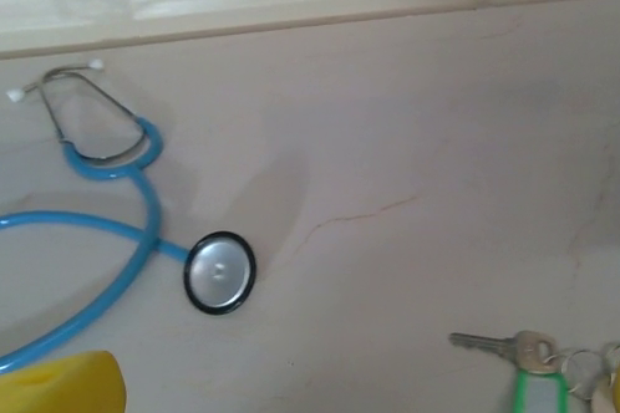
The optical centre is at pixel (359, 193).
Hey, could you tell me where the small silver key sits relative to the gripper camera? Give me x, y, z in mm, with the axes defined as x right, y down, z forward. [86, 79, 246]
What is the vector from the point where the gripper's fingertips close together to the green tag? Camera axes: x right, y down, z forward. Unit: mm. [83, 58, 133]
